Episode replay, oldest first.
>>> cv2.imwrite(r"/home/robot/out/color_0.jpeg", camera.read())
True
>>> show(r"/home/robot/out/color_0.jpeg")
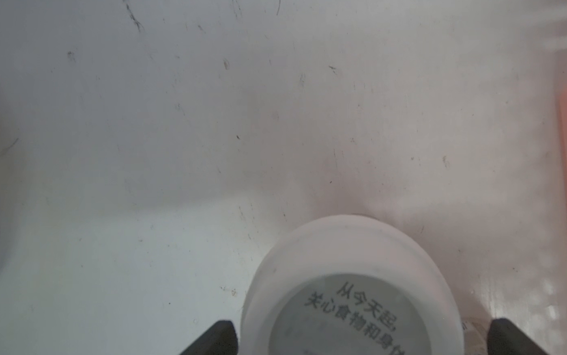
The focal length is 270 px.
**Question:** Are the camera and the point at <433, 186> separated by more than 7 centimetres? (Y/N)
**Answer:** Y

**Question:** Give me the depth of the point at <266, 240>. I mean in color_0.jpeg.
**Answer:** 16.2 centimetres

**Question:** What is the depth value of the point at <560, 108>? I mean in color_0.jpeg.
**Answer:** 11.4 centimetres

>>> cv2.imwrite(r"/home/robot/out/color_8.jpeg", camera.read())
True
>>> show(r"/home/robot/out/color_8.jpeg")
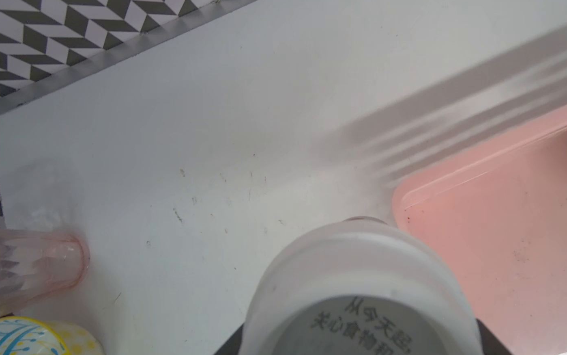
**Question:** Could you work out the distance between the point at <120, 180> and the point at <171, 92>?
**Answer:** 10.6 centimetres

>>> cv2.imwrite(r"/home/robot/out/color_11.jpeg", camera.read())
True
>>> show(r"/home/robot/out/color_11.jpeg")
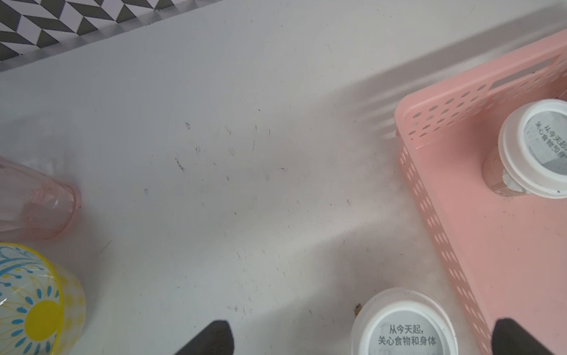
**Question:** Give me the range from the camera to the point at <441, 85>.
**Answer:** 18.9 centimetres

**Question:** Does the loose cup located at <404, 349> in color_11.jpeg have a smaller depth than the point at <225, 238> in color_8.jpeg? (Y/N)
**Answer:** Y

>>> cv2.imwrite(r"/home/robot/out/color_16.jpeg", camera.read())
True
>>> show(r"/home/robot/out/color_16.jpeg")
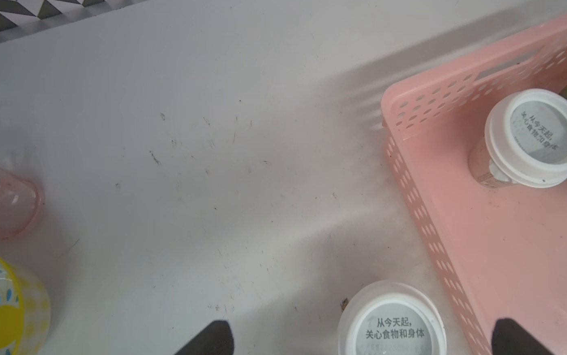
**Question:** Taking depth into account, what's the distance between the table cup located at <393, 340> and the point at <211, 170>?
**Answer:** 21.6 centimetres

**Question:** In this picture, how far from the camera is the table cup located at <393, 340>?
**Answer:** 16.9 centimetres

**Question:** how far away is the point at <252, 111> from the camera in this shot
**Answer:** 30.4 centimetres

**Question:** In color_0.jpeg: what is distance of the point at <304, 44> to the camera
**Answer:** 14.4 centimetres

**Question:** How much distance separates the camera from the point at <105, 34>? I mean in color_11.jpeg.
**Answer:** 39.6 centimetres

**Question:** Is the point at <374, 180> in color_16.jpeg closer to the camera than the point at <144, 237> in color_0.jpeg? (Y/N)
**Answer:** N

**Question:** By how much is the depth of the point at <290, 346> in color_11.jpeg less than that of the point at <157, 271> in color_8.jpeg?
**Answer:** 6.5 centimetres

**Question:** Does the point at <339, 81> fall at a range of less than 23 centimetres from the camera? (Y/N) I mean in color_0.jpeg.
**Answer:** Y

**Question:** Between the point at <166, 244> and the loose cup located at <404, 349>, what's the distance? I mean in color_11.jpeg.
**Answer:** 23.6 centimetres

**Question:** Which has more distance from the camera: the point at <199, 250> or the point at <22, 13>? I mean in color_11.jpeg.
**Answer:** the point at <22, 13>

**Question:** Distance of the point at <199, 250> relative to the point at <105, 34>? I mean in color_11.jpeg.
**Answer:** 29.4 centimetres

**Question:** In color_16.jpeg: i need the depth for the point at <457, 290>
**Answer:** 18.9 centimetres

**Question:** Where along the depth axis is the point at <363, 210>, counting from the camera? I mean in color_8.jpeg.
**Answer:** 25.7 centimetres

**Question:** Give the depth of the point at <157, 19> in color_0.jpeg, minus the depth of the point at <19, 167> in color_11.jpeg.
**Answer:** -12.3 centimetres

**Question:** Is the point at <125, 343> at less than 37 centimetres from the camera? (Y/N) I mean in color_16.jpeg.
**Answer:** Y

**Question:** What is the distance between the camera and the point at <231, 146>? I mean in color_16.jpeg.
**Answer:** 29.8 centimetres

